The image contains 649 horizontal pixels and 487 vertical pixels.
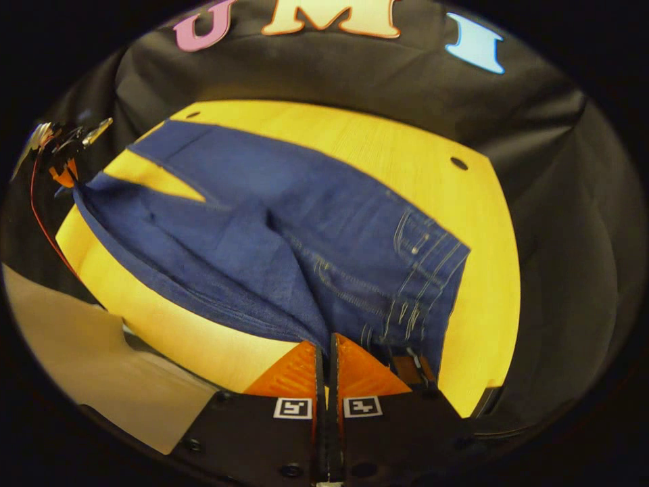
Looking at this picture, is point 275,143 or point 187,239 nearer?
point 187,239

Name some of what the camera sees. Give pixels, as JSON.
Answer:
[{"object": "red cable", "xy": [41, 224]}, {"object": "yellow wood-grain desk", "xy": [488, 270]}]

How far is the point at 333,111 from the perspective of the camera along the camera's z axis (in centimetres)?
54.0

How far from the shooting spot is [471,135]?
0.51m

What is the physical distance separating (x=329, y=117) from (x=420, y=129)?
29.5 cm

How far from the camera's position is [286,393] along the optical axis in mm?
74

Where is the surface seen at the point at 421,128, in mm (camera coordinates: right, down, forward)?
(305, -417, 545)

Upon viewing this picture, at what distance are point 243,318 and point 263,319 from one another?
24 mm

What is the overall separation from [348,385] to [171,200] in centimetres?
37.8

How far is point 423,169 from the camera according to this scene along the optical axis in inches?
16.80

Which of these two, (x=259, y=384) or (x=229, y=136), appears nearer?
(x=259, y=384)

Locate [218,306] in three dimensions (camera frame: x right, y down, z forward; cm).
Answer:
(-12.0, 8.0, 21.3)

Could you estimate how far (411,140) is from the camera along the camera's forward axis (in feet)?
1.65

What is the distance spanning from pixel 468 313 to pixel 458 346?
59 mm

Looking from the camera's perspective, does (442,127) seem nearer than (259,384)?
No

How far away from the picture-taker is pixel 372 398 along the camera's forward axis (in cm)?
6.6

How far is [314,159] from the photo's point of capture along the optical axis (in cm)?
36.5

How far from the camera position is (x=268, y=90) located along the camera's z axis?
51.4cm
